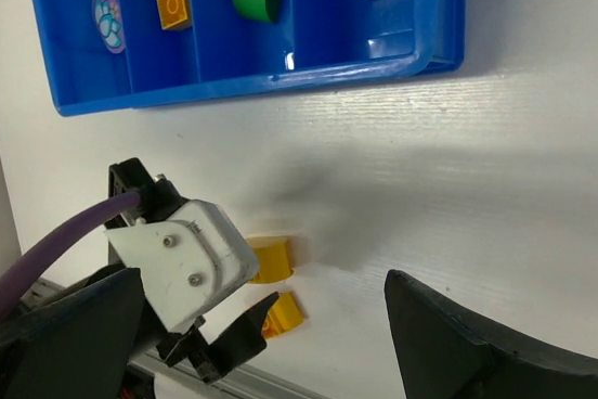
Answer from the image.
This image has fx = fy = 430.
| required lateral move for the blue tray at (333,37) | right |
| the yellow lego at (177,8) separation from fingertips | 29 cm |
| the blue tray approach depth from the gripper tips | 20 cm |
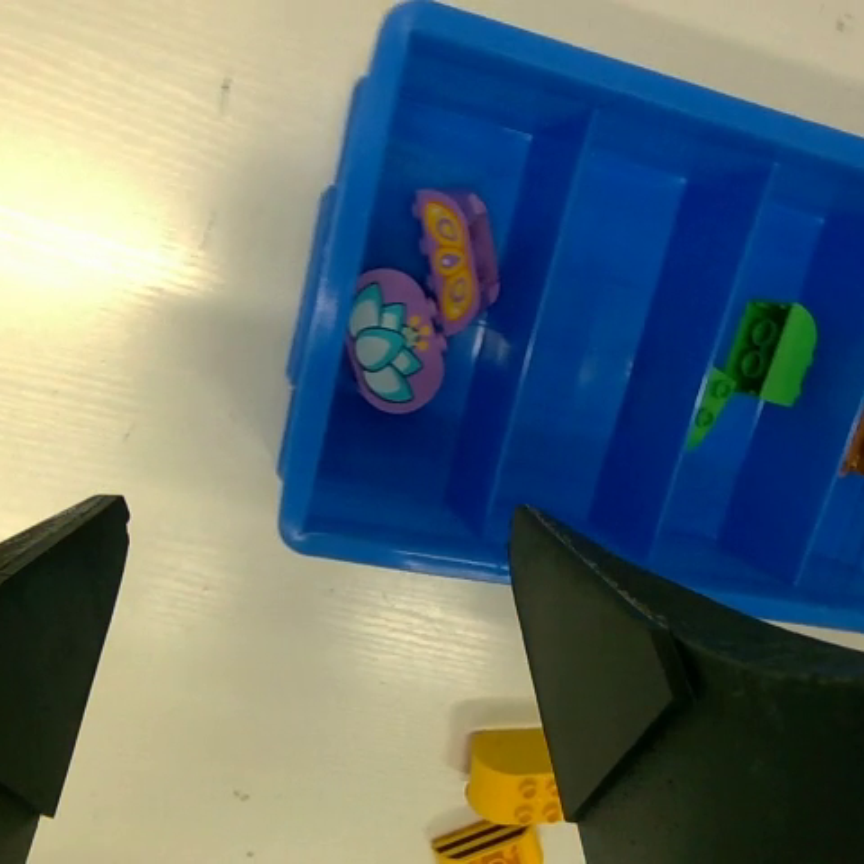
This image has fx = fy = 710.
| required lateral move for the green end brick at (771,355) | right |
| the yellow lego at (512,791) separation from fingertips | 29 cm |
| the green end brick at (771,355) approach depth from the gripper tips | 17 cm |
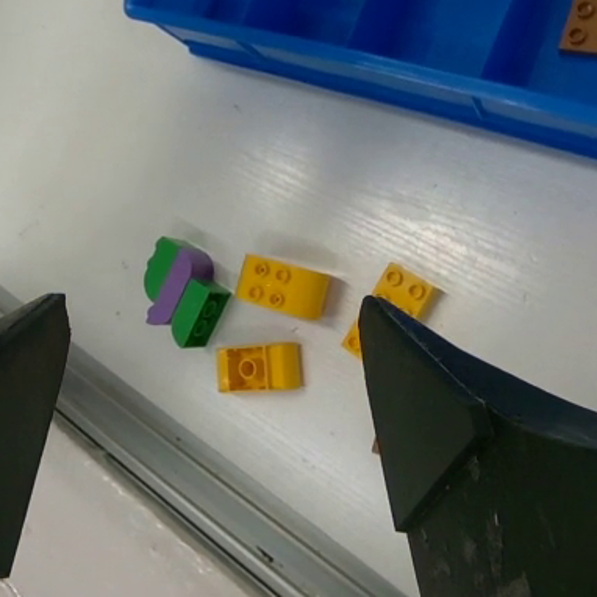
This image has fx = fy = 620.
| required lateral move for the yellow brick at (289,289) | right |
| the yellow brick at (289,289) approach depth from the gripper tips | 15 cm |
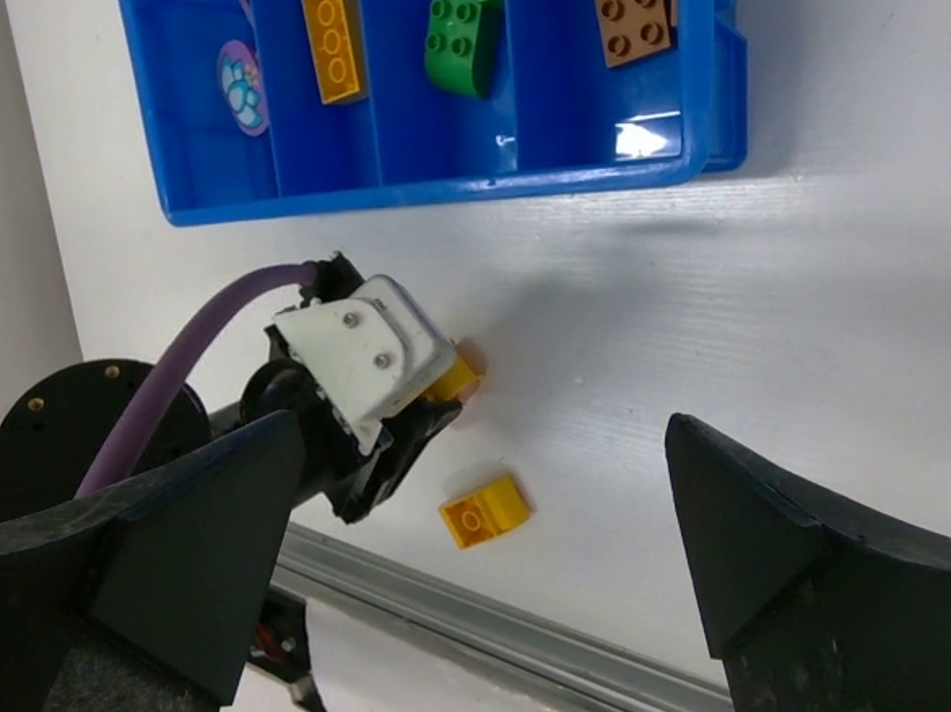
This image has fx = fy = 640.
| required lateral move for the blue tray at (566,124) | right |
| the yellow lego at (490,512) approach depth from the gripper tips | 10 cm |
